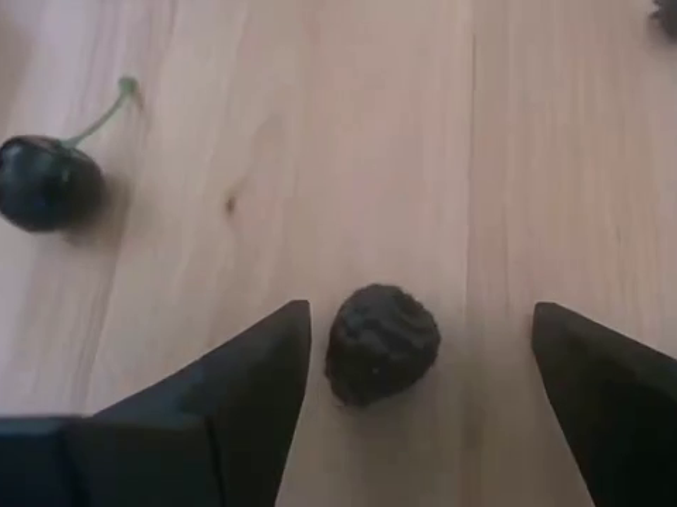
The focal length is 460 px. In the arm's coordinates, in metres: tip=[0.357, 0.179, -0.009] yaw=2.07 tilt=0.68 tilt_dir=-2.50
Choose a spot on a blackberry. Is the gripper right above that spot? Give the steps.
Blackberry: at (381, 342)
Spot straight below the gripper: (429, 329)
Error right in the picture ≈ -0.010 m
Error up in the picture ≈ -0.005 m
Picture right, in the arm's axes = (cos(yaw), sin(yaw)) = (cos(2.07), sin(2.07)) = (-0.479, 0.878)
Picture up, in the arm's axes = (-sin(yaw), cos(yaw)) = (-0.878, -0.479)
Move = error right × picture right + error up × picture up = -0.010 × (-0.479, 0.878) + (-0.005) × (-0.878, -0.479) = (0.009, -0.006) m
Target = tip + move = (0.357, 0.179) + (0.009, -0.006) = (0.366, 0.173) m
Length of the move = √(0.009² + (-0.006)²) = 0.011 m
Lined up (within 0.02 m)? 0.011 < 0.02, so yes
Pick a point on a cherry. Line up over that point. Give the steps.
Cherry: at (43, 180)
Spot straight below the gripper: (429, 329)
Error right in the picture ≈ -0.092 m
Error up in the picture ≈ 0.034 m
Picture right, in the arm's axes = (cos(yaw), sin(yaw)) = (cos(2.07), sin(2.07)) = (-0.479, 0.878)
Picture up, in the arm's axes = (-sin(yaw), cos(yaw)) = (-0.878, -0.479)
Move = error right × picture right + error up × picture up = -0.092 × (-0.479, 0.878) + 0.034 × (-0.878, -0.479) = (0.014, -0.097) m
Target = tip + move = (0.357, 0.179) + (0.014, -0.097) = (0.371, 0.082) m
Length of the move = √(0.014² + (-0.097)²) = 0.098 m
Lined up to begin with (within 0.02 m)? 0.098 ≥ 0.02, so no
